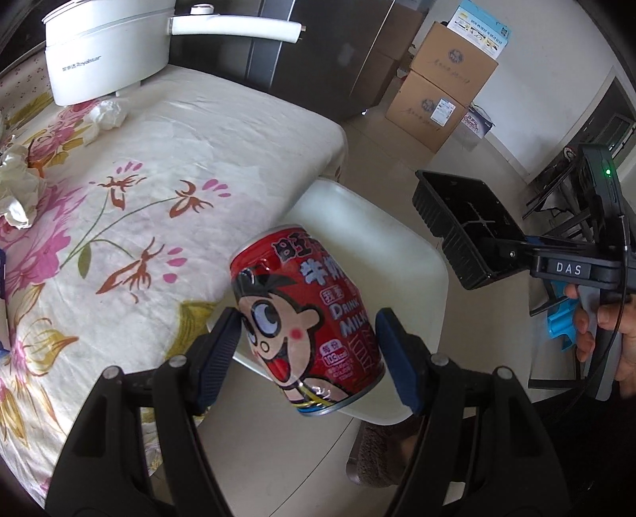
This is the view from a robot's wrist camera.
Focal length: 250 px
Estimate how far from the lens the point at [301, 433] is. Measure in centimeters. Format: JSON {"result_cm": 35.8}
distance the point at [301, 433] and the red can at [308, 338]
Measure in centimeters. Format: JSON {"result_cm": 40.3}
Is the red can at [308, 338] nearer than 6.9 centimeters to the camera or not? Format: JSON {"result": false}
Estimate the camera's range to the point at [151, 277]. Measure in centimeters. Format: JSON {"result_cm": 12.9}
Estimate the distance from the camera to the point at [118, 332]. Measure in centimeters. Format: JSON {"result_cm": 10.5}
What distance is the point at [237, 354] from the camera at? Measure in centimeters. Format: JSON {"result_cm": 17.0}
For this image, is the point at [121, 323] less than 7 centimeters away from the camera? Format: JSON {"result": false}
